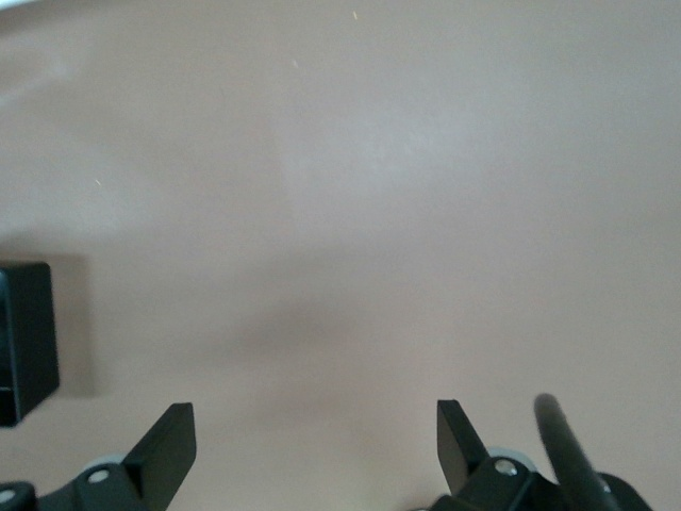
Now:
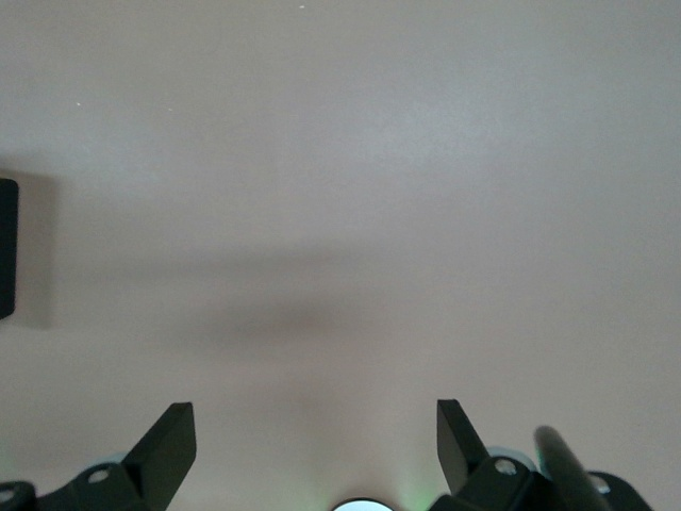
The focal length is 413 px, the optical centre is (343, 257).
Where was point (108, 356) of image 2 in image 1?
[156, 413]
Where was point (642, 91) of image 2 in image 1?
[615, 93]
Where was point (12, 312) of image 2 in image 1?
[58, 386]
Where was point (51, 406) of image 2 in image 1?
hidden
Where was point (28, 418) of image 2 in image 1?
hidden
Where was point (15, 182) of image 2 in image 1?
[46, 264]
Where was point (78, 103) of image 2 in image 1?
[98, 181]
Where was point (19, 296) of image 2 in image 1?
[64, 370]
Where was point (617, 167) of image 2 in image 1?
[605, 165]
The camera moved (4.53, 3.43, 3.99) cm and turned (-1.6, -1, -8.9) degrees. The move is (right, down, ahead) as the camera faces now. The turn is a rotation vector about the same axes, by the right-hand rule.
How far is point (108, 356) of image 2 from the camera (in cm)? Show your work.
In image 1: (156, 413)
Lens distortion: small
Corrected for the turn = (156, 413) rotated by (1.6, 1, 8.9) degrees = (146, 369)
Shift in x = 146 − 108 = 38 px
Pixels from centre = 146 − 343 = -197 px
Depth = (focal length × move right − pixels from centre × move ahead) ÷ shift = (413 × 4.53 − (-197) × 3.99) ÷ 38 = (1870.89 − (-786.03)) ÷ 38 = 2656.92 ÷ 38 = 69.9 cm
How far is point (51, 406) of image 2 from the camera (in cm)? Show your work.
In image 1: hidden, so can't triangulate
Estimated depth ≈ 70.9 cm
